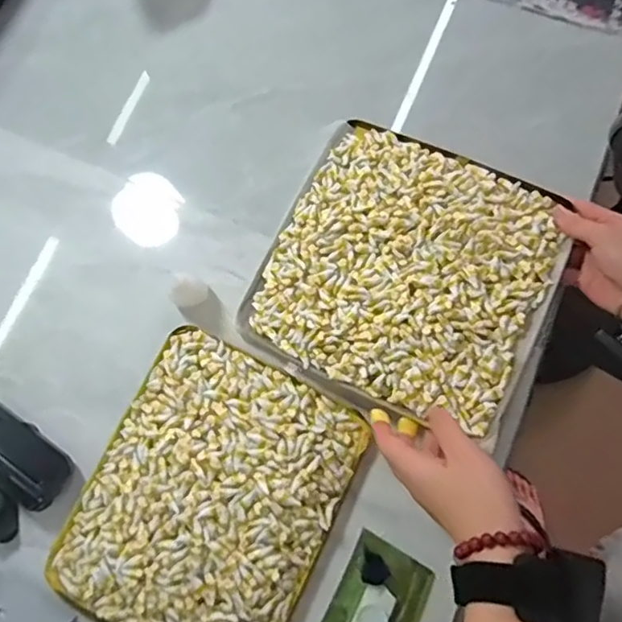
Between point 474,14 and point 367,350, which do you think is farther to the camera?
point 474,14

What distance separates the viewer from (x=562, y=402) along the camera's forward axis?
120.6 centimetres

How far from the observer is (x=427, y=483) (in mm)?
422

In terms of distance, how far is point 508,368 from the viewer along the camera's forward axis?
19.81 inches

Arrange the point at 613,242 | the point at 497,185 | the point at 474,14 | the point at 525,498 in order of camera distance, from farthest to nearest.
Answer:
the point at 525,498, the point at 474,14, the point at 497,185, the point at 613,242

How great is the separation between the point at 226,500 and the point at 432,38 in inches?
19.27

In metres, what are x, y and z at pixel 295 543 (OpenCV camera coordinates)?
(-0.014, 0.186, 0.507)

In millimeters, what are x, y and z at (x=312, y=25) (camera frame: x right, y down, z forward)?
(2, -314, 614)

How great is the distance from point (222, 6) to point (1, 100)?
262mm

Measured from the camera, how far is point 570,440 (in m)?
1.207

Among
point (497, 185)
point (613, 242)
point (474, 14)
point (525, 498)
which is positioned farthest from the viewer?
point (525, 498)

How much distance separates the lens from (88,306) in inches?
22.23

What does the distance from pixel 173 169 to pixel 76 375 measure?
22.4 cm

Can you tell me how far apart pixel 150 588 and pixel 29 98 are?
0.489 meters

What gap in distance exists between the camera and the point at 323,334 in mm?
520

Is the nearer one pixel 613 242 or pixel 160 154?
pixel 613 242

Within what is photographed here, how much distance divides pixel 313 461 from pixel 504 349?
0.184 meters

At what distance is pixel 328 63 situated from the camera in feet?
2.004

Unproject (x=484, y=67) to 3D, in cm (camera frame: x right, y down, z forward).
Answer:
(17.9, -25.1, 59.2)

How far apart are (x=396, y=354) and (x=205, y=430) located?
0.175 metres

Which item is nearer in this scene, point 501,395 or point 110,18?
point 501,395

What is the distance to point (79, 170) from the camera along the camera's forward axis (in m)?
0.580

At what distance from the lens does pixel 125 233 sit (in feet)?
1.883
